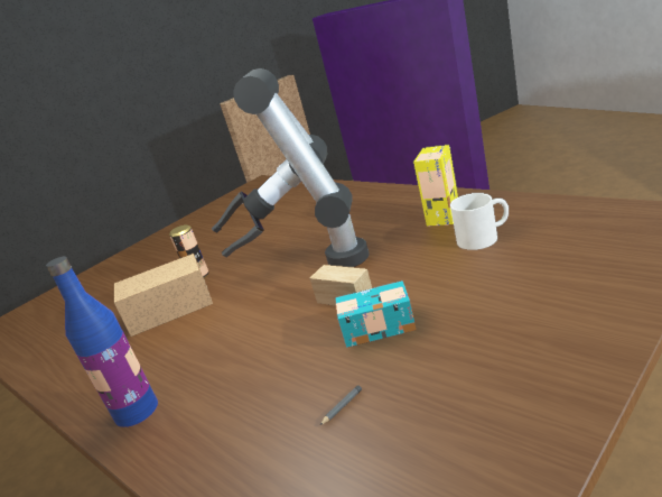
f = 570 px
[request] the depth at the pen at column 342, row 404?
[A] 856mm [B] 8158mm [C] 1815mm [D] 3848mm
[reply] [A] 856mm
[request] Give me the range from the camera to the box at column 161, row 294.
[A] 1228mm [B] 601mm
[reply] [A] 1228mm
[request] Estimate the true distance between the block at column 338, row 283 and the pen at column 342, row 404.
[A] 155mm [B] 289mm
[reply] [B] 289mm
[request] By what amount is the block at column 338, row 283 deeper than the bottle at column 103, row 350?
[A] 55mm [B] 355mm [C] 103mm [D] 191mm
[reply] [D] 191mm
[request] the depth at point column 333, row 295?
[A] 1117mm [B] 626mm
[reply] [A] 1117mm
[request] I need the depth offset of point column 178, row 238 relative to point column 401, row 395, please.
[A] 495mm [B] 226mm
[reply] [A] 495mm
